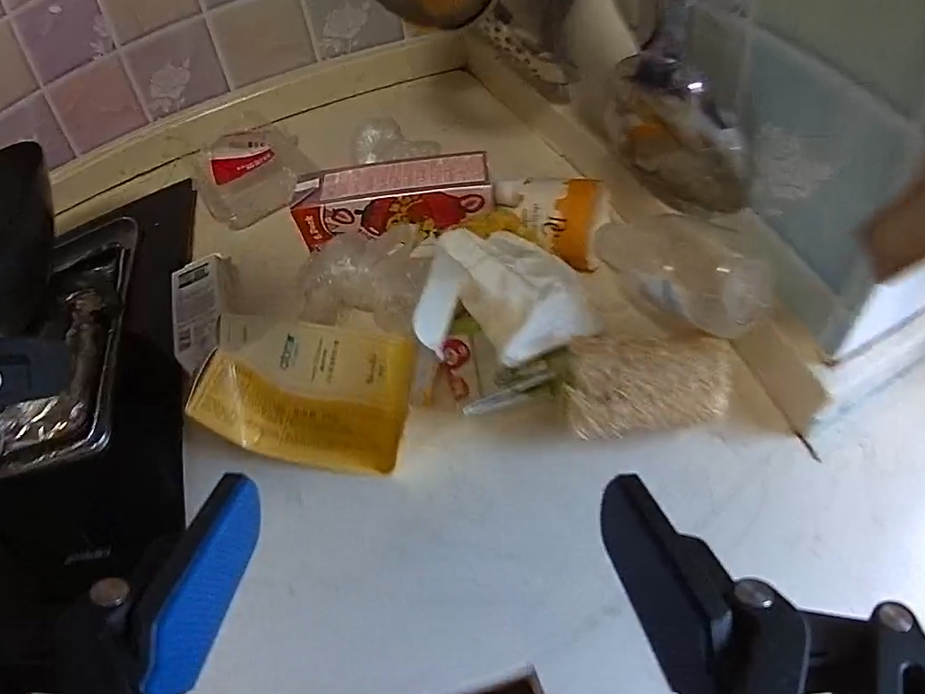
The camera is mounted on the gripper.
If the beige sponge-like block near [647, 385] is towed to the right on screen, is it being pulled toward the yellow pouch?
Answer: No
If you faced the camera, which of your ears, left or right, would be farther from the beige sponge-like block near [647, 385]?
Answer: Right
If this image were displayed mirrored, would the yellow pouch show up on the left or right half?
Answer: Right
